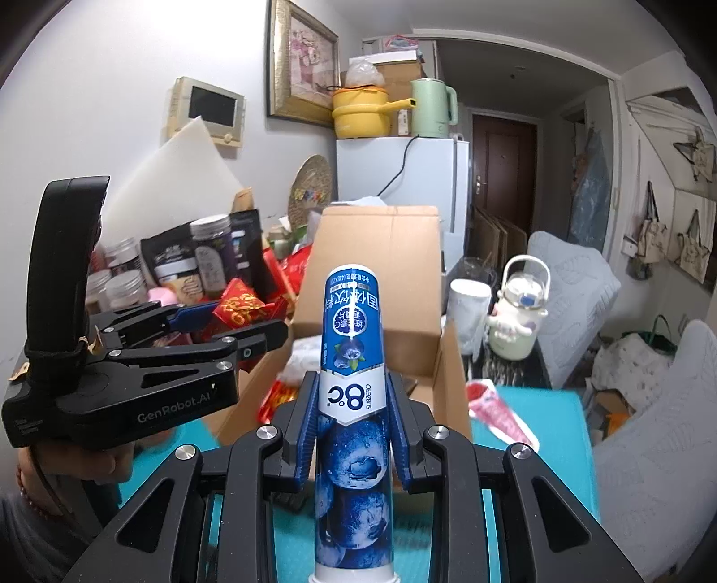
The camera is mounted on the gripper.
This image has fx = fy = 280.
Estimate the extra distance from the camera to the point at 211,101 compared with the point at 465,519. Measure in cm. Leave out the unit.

40.0

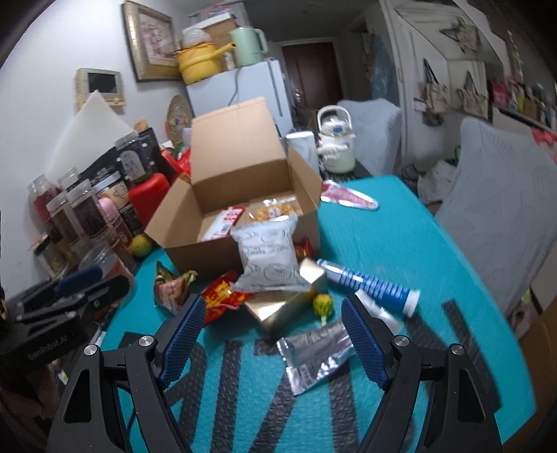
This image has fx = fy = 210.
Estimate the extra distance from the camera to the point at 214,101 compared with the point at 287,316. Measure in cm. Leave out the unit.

69.3

